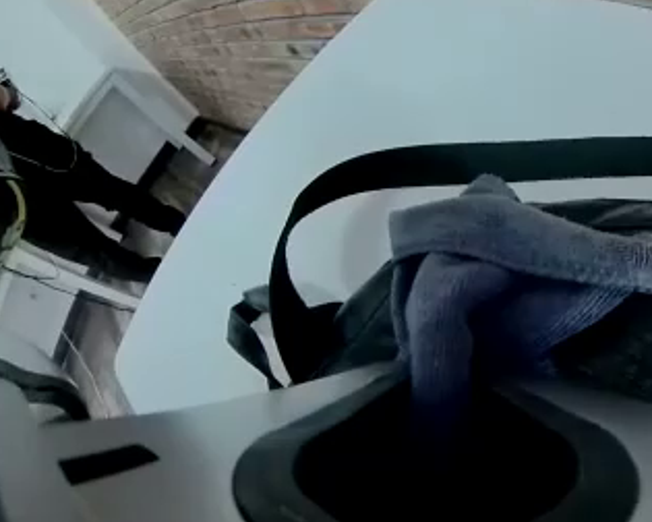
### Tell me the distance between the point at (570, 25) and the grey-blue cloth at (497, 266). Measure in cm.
Approximately 29.1 cm.

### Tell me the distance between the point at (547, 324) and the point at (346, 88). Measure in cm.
Approximately 29.1 cm.

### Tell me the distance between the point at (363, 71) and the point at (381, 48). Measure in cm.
Approximately 3.9 cm.

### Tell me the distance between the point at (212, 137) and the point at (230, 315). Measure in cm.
Approximately 194.4 cm.

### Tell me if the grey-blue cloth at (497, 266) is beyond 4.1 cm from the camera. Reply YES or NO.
YES

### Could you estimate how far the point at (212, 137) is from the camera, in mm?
Around 1900 mm.

